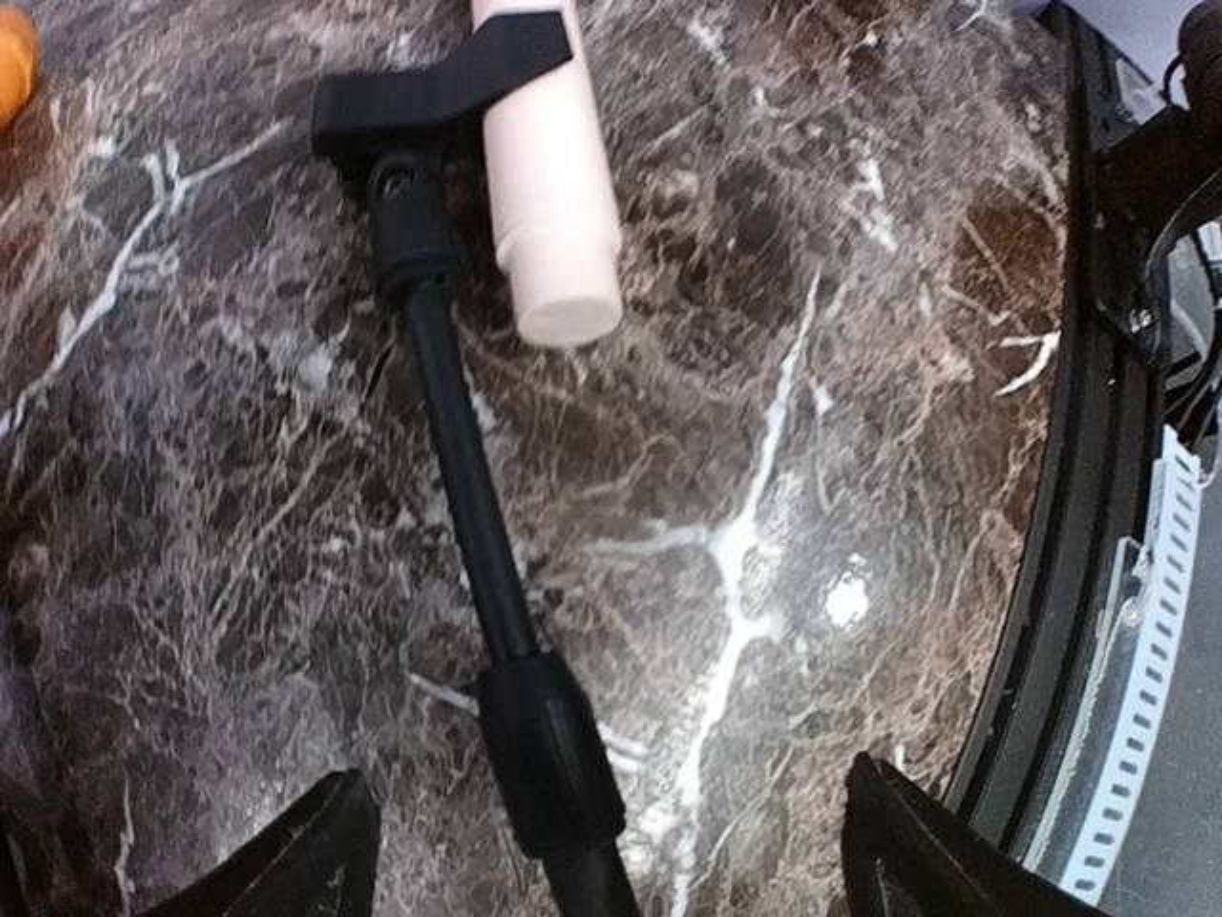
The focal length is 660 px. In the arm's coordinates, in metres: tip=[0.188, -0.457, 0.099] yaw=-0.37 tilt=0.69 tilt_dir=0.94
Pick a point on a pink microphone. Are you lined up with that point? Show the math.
Pink microphone: at (558, 234)
Spot straight below the gripper: (578, 768)
Gap right in the picture ≈ -0.004 m
Gap up in the picture ≈ 0.116 m
Picture right, in the arm's axes = (cos(yaw), sin(yaw)) = (cos(-0.37), sin(-0.37)) = (0.932, -0.362)
Picture up, in the arm's axes = (-sin(yaw), cos(yaw)) = (0.362, 0.932)
Move = gap right × picture right + gap up × picture up = -0.004 × (0.932, -0.362) + 0.116 × (0.362, 0.932) = (0.038, 0.110) m
Target = tip + move = (0.188, -0.457) + (0.038, 0.110) = (0.226, -0.347) m
Distance to move = √(0.038² + 0.110²) = 0.116 m
Lined up (within 0.02 m)? 0.116 ≥ 0.02, so no
